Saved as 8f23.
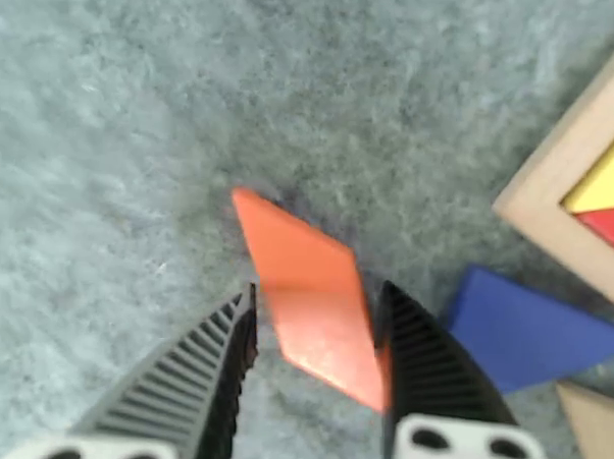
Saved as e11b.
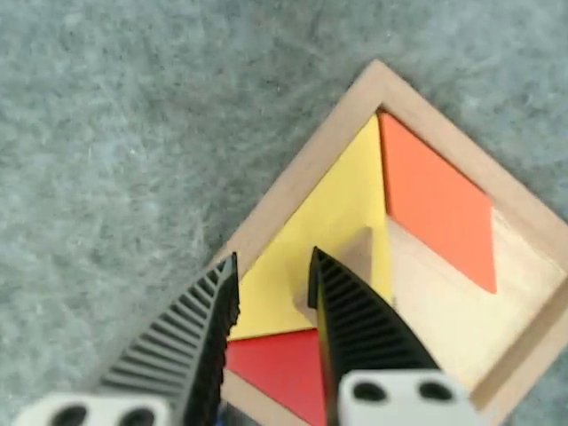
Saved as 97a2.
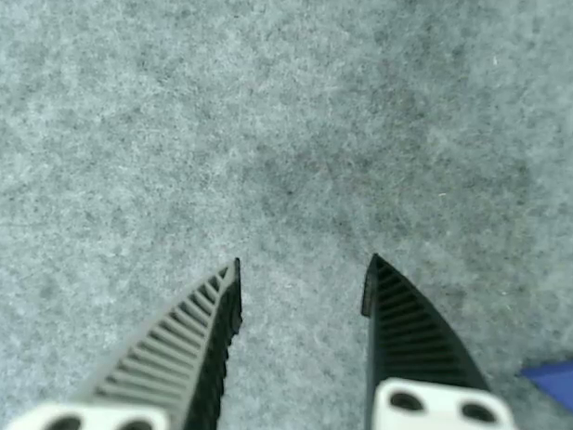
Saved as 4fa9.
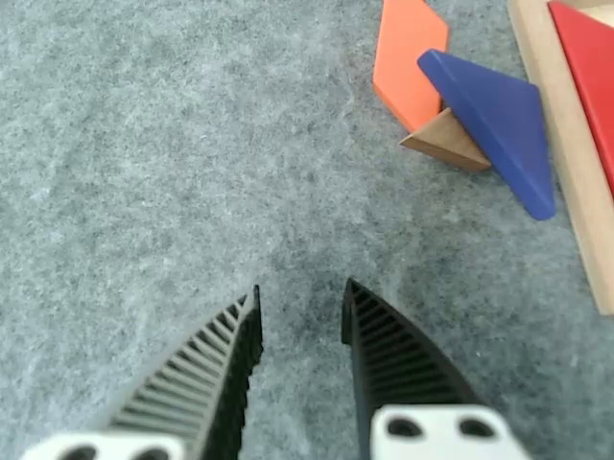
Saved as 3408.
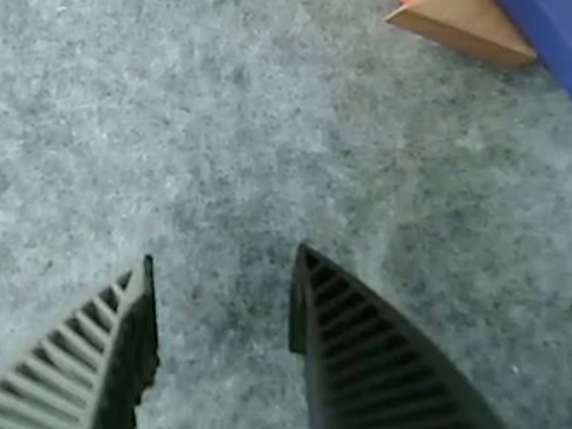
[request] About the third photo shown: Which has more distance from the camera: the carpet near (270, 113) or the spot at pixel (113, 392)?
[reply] The carpet near (270, 113), by depth.
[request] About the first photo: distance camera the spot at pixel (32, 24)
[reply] 11.2 centimeters from the camera.
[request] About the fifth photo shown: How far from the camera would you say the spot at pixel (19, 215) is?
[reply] Somewhere near 15.0 centimeters.
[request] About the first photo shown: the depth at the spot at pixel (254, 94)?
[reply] Roughly 11.2 centimeters.
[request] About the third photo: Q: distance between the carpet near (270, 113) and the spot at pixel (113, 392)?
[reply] I get 11.7 centimeters.
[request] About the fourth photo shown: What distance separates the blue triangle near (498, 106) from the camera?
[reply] Somewhere near 13.9 centimeters.
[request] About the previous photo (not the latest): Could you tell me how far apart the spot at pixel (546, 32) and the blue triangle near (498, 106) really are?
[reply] Somewhere around 3.8 centimeters.
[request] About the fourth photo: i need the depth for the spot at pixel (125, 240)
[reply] Somewhere near 15.9 centimeters.
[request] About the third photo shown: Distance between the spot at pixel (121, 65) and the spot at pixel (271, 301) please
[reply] ~11.4 centimeters
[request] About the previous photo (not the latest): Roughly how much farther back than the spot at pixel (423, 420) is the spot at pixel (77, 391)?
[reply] 8.2 centimeters.
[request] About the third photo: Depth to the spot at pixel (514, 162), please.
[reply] It's about 16.0 centimeters away.
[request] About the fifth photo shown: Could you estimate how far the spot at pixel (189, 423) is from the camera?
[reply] About 14.8 centimeters from the camera.
